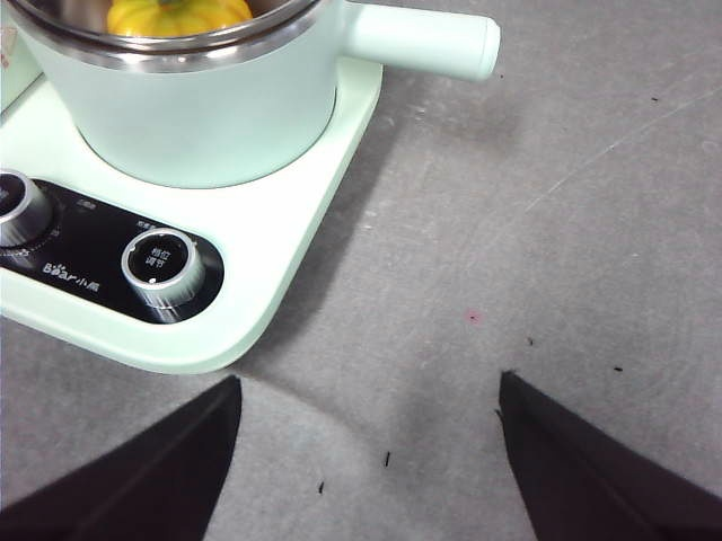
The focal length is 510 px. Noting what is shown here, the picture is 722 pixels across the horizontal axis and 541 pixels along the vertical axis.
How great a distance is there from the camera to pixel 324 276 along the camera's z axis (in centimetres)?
32.0

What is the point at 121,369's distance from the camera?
28.3 centimetres

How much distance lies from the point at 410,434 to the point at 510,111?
26.3 cm

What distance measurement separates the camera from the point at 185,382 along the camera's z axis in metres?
0.28

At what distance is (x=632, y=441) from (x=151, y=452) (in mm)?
281

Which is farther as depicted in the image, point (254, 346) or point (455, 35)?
point (254, 346)

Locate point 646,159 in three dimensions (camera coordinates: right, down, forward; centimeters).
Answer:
(21.0, -8.3, 38.8)

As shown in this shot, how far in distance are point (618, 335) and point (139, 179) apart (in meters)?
0.30

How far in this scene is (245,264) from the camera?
25.8 centimetres

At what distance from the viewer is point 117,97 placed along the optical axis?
221mm

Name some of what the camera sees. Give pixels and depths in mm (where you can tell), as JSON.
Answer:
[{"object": "steamer", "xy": [214, 124], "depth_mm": 238}, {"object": "pumpkin", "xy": [175, 14]}]

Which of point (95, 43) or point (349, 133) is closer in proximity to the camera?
point (95, 43)

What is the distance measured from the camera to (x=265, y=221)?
27.1 cm

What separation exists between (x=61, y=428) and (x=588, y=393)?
0.29m

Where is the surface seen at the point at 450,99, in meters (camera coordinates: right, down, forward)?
(0.064, -0.134, 0.402)

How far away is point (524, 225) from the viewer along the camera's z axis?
35.1cm

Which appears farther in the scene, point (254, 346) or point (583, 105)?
point (583, 105)

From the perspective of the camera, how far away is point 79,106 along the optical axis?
0.24 m
